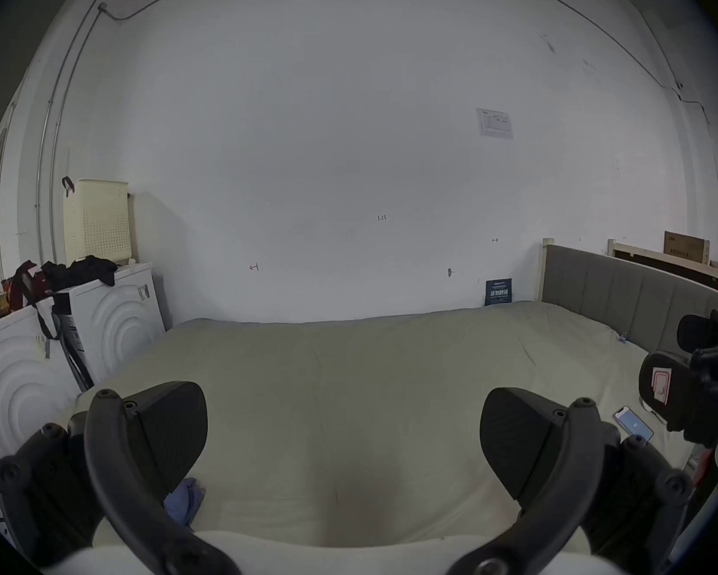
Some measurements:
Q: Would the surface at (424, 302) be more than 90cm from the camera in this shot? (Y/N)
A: Y
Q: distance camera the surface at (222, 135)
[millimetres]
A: About 963mm
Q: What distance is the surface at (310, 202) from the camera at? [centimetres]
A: About 108cm
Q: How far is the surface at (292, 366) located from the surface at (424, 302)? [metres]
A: About 0.74m
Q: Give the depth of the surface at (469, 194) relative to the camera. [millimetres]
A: About 1099mm
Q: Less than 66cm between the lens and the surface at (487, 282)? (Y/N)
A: N
